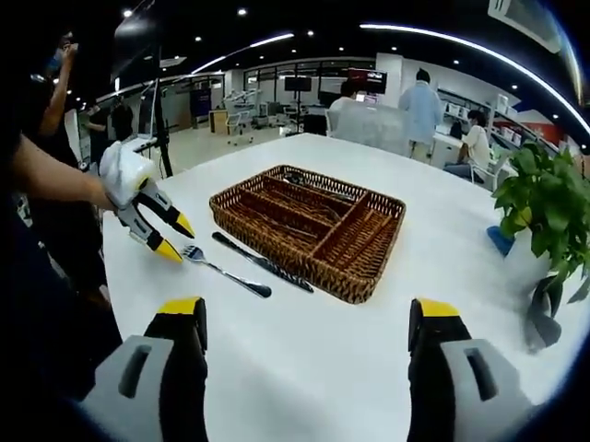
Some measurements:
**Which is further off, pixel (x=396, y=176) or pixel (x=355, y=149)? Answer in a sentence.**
Pixel (x=355, y=149) is the more distant one.

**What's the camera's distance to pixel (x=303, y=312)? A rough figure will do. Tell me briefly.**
About 24 cm.

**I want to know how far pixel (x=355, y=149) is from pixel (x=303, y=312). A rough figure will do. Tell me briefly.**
approx 84 cm

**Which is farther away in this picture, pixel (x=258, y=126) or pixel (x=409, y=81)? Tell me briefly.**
Farther: pixel (x=258, y=126)

